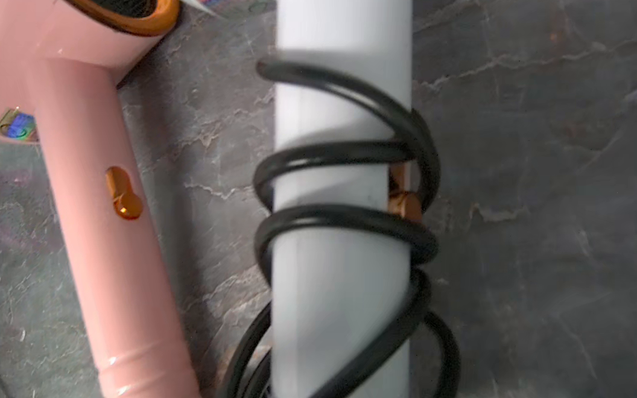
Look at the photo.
Question: From the camera's point of view, is point (x=573, y=187) more than 6 centimeters away? Reply YES or NO.
Answer: YES

Question: How far would I have to move to get from point (x=573, y=187) to point (x=624, y=389) in a straight line in centimetres?
Answer: 5 centimeters

Question: How much is the distance from point (x=237, y=61) to point (x=78, y=163) in centimetres?
Answer: 8 centimeters

Question: Which is further into the scene, point (x=624, y=389) or point (x=78, y=163)?
Answer: point (x=78, y=163)

Question: Give me the depth of point (x=549, y=166). [centimetres]
Answer: 10 centimeters

Question: For point (x=248, y=251) and point (x=551, y=273), how much farther from the camera is the first in centimetres?
Answer: 7 centimeters

Question: What's the depth of point (x=237, y=61) in this frame in centimetres?
Answer: 19 centimeters

